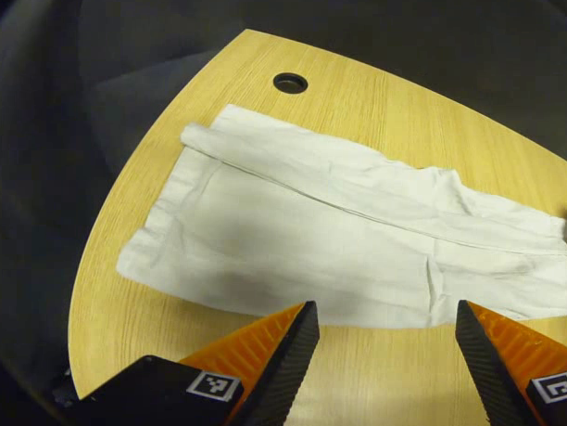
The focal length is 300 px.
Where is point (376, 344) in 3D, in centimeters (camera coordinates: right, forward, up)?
(8.4, 26.7, -15.6)

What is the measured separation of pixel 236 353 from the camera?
10.6 centimetres

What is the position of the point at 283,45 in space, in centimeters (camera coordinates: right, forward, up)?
(-2.8, 50.5, 36.6)

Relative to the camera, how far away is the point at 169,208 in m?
0.301

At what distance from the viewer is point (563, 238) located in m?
0.386

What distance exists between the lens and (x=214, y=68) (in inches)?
17.23

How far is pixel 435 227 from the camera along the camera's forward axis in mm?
345

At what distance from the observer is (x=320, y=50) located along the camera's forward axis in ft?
1.700

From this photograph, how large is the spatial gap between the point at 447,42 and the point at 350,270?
461 mm

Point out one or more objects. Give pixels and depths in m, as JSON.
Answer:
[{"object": "trousers", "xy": [350, 235], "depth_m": 0.324}]

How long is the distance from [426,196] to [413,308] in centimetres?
18.0

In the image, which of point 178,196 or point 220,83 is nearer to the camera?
point 178,196

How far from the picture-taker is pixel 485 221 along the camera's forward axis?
36.6 centimetres

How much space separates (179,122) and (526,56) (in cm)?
57.8

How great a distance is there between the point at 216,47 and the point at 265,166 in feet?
1.219

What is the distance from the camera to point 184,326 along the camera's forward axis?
25.0 centimetres

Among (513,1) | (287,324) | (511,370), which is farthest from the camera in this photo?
(513,1)

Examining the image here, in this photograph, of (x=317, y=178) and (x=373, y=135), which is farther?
(x=373, y=135)
